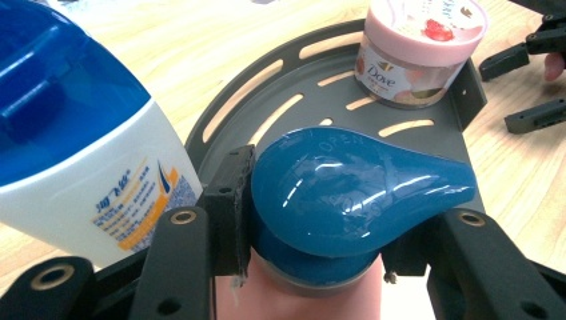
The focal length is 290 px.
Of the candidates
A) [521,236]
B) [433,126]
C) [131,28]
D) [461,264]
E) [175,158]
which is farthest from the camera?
[131,28]

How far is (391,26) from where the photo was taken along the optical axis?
0.227m

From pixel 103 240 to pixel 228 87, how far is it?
16.3 cm

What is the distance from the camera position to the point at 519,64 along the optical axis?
0.280 metres

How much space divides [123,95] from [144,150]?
2.0 cm

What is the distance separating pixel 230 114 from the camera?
0.836 ft

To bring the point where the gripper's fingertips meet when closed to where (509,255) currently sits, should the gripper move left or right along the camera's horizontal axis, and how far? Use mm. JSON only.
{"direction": "right", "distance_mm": 35}

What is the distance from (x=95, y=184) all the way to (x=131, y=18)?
1.164 feet

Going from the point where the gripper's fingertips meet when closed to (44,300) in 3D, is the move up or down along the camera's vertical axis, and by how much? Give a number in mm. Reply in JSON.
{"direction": "down", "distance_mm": 16}

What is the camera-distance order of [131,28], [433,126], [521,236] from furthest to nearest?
[131,28]
[433,126]
[521,236]

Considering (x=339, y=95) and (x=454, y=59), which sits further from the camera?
(x=339, y=95)

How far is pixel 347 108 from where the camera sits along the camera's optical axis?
273 millimetres

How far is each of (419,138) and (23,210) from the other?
264 mm

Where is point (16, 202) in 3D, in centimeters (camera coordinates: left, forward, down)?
(6.2, 6.6, 1.0)

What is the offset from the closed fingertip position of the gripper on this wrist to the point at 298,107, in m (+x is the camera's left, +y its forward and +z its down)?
(-0.005, 0.160, -0.057)

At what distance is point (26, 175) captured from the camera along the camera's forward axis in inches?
2.53

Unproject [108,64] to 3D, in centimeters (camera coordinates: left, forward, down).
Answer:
(4.5, 7.4, -2.5)

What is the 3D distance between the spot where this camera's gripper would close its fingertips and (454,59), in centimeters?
18.8

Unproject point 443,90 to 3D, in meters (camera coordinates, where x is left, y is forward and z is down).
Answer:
(-0.145, 0.261, -0.064)

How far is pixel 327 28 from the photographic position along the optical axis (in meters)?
0.279

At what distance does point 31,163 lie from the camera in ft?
0.209

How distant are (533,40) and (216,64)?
30.4cm

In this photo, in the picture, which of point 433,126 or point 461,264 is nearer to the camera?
point 461,264

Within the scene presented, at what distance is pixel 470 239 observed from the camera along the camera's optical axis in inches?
2.45

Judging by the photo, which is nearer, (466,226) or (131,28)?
(466,226)

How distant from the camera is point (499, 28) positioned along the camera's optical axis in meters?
0.355

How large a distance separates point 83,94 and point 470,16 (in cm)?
28.1
